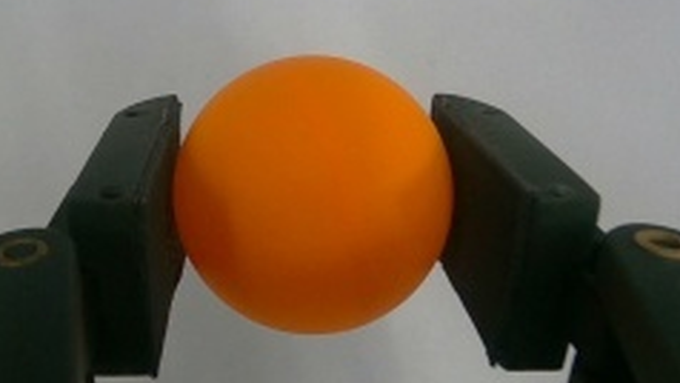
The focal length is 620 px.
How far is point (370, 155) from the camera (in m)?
0.089
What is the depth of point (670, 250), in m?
0.072
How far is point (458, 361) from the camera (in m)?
0.169
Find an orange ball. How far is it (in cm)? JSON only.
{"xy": [310, 172], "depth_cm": 8.9}
